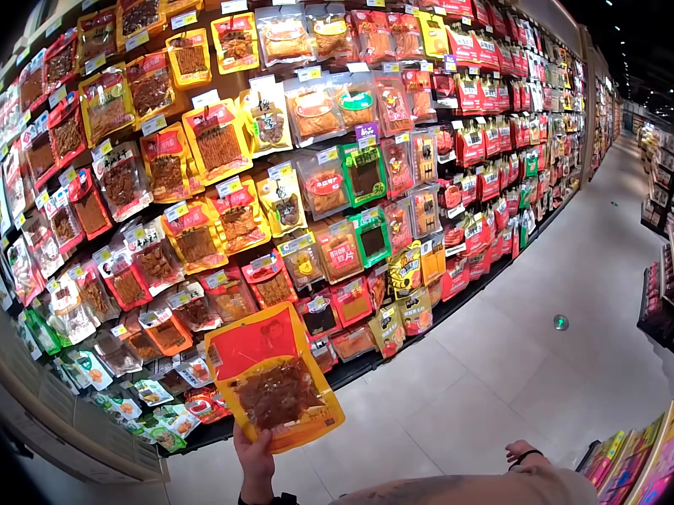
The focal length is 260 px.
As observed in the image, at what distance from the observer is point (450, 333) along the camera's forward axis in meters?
1.64

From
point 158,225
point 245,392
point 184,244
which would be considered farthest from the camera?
point 184,244

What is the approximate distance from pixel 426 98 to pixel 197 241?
3.724 feet

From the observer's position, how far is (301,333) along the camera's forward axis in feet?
1.35

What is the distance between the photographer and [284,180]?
917 millimetres

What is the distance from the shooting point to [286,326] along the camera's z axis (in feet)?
1.37

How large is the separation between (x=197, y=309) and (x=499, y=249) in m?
2.23

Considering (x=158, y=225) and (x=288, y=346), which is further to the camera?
(x=158, y=225)

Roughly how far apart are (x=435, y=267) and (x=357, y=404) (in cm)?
98.3

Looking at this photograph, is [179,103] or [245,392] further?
[179,103]

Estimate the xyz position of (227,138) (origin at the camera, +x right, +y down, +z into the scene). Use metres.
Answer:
(-0.353, -0.358, 0.711)

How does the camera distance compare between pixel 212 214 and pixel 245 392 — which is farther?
pixel 212 214

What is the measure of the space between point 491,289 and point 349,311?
4.412 ft

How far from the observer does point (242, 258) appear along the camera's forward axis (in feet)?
3.14

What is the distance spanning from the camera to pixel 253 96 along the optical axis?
0.70 meters

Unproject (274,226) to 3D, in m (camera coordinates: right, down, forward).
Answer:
(-0.238, -0.097, 0.960)

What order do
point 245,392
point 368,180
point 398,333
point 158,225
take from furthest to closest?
point 398,333 > point 368,180 > point 158,225 > point 245,392

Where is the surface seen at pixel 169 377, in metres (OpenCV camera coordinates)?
(-0.859, 0.638, 1.001)

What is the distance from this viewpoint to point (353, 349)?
1.48 meters

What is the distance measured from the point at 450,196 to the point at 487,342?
1018mm

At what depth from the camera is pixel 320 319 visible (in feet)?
4.27

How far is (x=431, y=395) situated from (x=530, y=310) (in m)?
1.08

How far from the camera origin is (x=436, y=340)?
1621 mm
